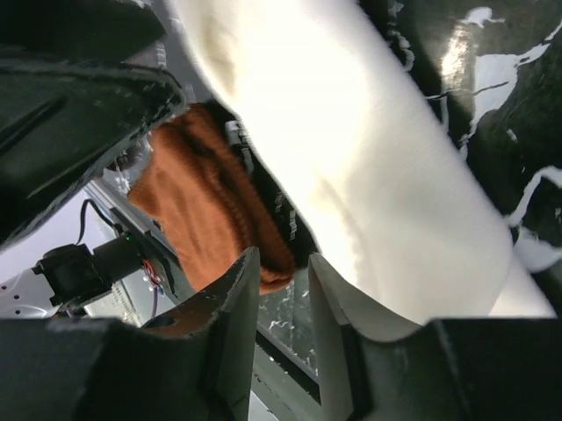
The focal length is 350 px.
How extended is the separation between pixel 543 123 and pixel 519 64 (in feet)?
0.063

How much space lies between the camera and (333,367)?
72mm

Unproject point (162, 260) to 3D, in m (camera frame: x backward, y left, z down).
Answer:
(-0.495, 0.177, 0.066)

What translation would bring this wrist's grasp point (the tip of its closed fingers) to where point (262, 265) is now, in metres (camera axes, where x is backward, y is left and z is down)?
(-0.079, 0.013, 0.015)

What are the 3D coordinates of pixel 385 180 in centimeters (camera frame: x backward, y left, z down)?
(-13.3, -3.9, -1.3)

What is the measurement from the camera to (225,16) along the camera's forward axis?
15.8 centimetres

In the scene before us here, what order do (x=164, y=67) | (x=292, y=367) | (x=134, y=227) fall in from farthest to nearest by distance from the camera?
1. (x=134, y=227)
2. (x=292, y=367)
3. (x=164, y=67)

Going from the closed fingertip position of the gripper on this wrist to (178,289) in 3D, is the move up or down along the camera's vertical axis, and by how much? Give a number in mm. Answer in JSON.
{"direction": "down", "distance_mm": 93}

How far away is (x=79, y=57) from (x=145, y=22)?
3.1 cm

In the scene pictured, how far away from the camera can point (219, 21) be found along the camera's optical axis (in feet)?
0.528

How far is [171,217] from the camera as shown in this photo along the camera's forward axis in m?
0.328

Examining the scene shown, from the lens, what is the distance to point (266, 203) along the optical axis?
237 millimetres

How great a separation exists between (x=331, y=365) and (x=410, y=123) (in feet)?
0.279

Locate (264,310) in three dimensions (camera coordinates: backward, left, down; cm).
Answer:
(-31.9, 1.8, 9.0)

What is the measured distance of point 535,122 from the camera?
0.105 m

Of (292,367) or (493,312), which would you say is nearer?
(493,312)

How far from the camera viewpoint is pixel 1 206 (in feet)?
0.366

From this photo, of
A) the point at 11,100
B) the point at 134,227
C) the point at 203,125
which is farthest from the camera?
the point at 134,227

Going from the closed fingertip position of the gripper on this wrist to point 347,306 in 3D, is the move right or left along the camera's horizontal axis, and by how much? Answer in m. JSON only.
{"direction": "right", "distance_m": 0.017}

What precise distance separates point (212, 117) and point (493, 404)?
0.239 m

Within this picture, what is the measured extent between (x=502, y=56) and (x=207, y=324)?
114 mm

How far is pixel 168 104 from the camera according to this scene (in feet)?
0.378

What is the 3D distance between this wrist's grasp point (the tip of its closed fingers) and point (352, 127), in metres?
0.062

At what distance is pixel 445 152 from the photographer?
4.62 inches

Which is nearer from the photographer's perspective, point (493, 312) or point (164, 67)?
point (493, 312)

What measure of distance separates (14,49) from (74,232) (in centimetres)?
75.3
